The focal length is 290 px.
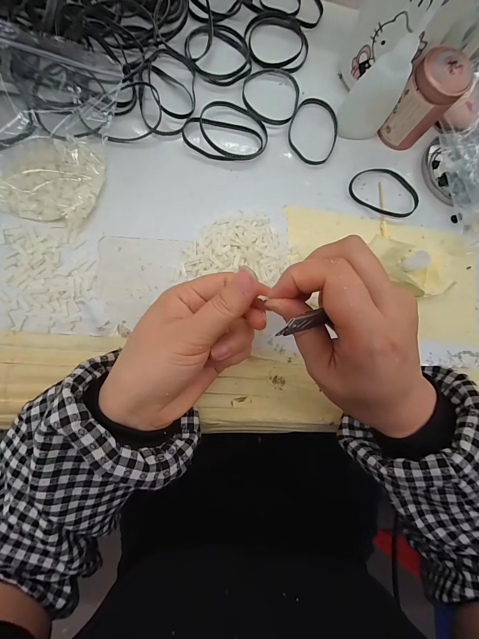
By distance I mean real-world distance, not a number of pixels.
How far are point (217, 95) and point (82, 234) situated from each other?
18.0 cm

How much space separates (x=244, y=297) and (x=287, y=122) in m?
0.214

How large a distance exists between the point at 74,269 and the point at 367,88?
292 mm

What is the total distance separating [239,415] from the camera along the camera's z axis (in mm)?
237

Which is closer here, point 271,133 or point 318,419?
point 318,419

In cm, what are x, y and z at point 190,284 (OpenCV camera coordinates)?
(-3.4, -2.4, 19.5)

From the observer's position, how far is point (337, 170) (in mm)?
281

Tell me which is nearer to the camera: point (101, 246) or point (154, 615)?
point (101, 246)

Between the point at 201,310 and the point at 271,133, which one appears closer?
the point at 201,310

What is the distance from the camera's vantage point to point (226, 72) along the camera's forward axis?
27.4 centimetres

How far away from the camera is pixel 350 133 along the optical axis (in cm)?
27.8

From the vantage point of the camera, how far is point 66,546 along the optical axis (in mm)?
203

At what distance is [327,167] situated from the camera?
0.279 meters

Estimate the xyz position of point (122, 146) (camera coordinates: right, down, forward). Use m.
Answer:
(-0.102, -0.150, 0.248)

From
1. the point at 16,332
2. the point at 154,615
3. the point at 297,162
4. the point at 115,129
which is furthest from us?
the point at 154,615

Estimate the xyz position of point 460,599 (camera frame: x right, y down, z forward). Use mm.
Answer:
(170, 215, 220)

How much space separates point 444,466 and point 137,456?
18.0cm

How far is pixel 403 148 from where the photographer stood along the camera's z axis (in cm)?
29.4

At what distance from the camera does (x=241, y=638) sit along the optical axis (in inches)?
13.56

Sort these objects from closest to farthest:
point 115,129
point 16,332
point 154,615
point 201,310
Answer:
point 201,310 < point 16,332 < point 115,129 < point 154,615

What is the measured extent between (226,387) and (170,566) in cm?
30.2

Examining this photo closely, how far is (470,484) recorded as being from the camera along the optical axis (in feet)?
0.629

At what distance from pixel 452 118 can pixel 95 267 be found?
376mm
